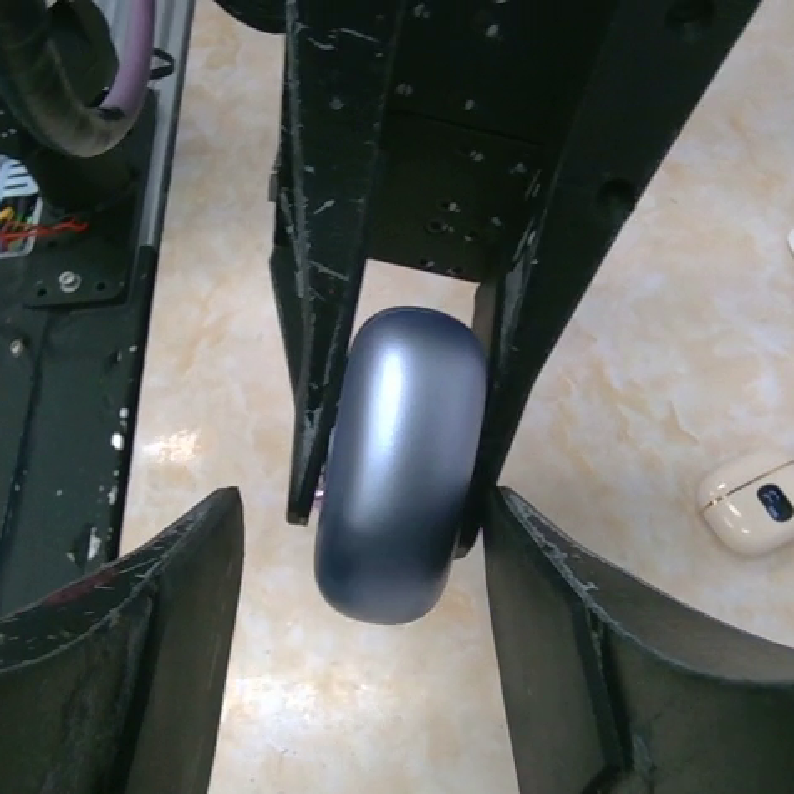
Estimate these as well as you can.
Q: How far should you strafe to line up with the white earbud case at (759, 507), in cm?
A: 18 cm to the right
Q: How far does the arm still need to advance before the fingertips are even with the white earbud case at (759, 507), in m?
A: 0.10 m
